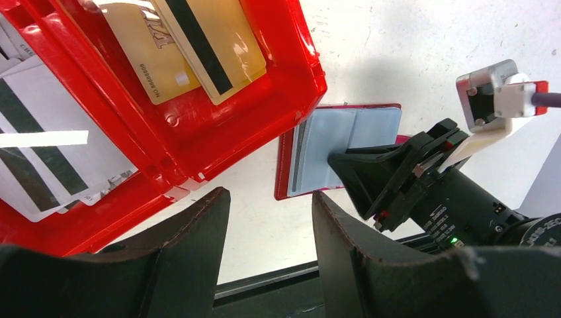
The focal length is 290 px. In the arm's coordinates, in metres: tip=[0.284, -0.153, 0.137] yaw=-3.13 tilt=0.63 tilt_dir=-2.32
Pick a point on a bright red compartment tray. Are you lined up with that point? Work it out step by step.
Bright red compartment tray: pixel (184, 138)
Spot straight below the gripper: (211, 127)
Error right in the image ~ -0.024 m
Error up in the image ~ -0.008 m
Image right, in the arm's axes = (cos(yaw), sin(yaw)) = (cos(-3.13), sin(-3.13)) = (-1.000, -0.012)
Image up, in the arm's axes = (-sin(yaw), cos(yaw)) = (0.012, -1.000)
Move = error right * image right + error up * image up = -0.024 * (-1.000, -0.012) + (-0.008) * (0.012, -1.000) = (0.024, 0.008) m
New position = tip + move = (0.284, -0.153) + (0.024, 0.008) = (0.308, -0.145) m
Length of the move = sqrt(0.024**2 + 0.008**2) = 0.025 m
Lined up (within 0.02 m)? 0.025 >= 0.02, so no
